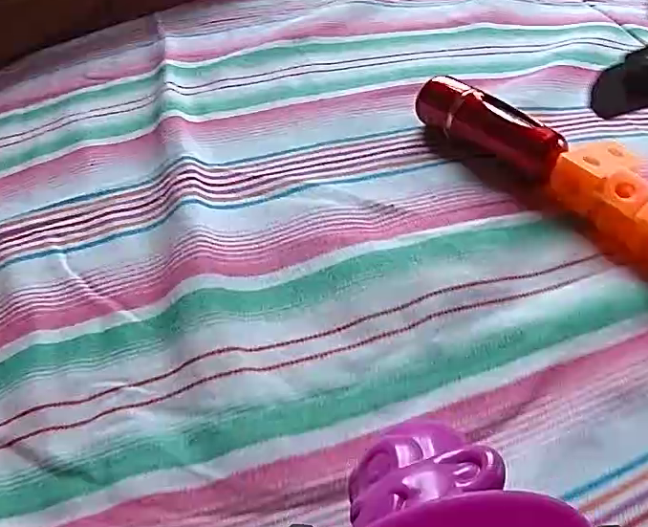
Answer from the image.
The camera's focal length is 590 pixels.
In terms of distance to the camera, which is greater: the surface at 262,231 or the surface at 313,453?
the surface at 262,231
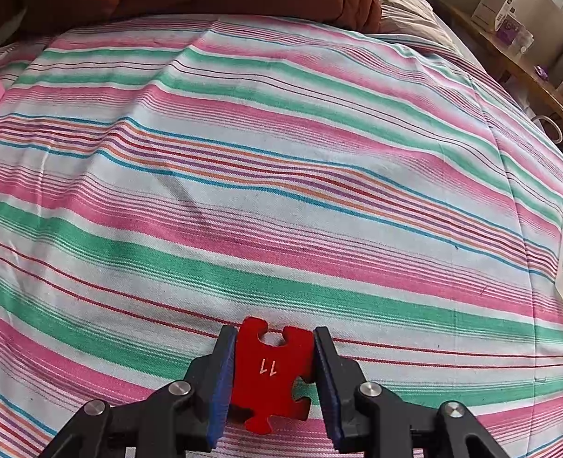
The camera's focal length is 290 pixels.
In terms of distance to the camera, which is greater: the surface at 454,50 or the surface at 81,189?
the surface at 454,50
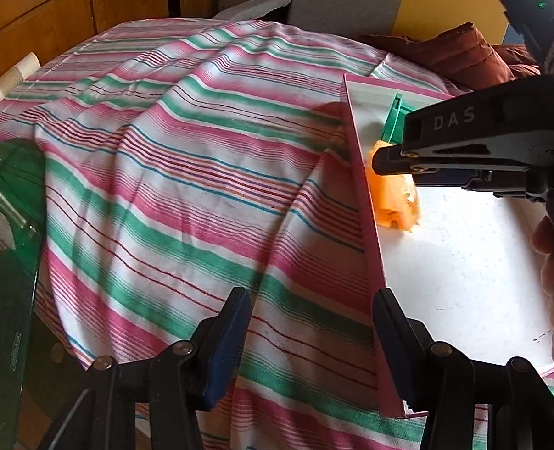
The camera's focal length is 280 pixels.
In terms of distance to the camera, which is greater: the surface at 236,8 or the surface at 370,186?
the surface at 236,8
